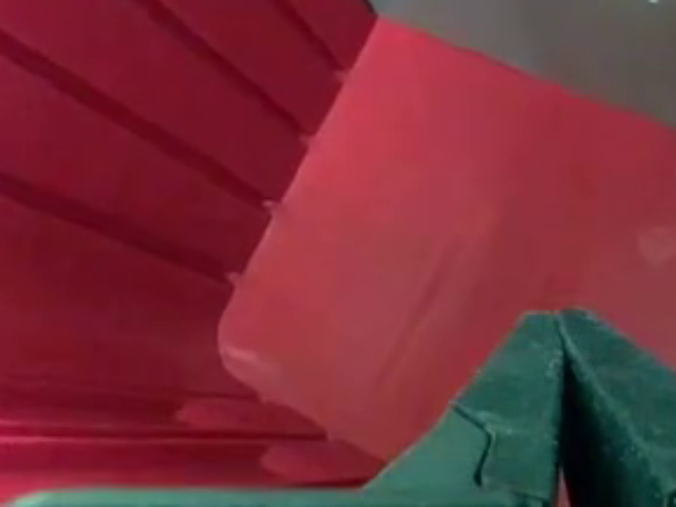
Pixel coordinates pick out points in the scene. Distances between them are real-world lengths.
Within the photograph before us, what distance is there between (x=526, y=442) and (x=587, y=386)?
0.02 m

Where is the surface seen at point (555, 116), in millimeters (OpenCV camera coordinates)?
(82, -52, 278)

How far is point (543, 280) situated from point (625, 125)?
2.59 inches

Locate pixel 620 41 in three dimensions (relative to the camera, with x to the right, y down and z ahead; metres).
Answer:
(0.089, -0.068, 0.228)

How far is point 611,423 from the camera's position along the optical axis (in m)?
0.07

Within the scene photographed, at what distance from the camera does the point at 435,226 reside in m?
0.29

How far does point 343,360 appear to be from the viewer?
29.2 centimetres

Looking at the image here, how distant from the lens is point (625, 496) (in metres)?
0.07

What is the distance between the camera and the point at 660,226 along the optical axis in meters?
0.26

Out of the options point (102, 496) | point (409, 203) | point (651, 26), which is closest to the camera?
point (102, 496)

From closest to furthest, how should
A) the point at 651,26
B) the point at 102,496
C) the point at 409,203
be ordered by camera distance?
the point at 102,496 < the point at 651,26 < the point at 409,203

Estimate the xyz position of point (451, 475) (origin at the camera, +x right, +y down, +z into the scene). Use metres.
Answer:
(0.009, 0.018, 0.061)

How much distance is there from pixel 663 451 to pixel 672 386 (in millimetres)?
14

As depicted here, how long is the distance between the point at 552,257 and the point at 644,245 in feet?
0.11

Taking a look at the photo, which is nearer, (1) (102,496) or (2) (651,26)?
(1) (102,496)

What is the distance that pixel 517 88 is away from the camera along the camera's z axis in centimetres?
28.6

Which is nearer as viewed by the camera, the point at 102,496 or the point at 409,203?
the point at 102,496

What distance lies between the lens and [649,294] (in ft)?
0.83

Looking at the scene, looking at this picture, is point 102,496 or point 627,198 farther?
point 627,198

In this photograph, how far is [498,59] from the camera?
28.8 cm

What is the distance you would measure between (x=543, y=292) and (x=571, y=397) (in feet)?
0.62

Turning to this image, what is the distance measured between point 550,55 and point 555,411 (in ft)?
0.71

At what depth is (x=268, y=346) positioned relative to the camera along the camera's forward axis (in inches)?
12.01
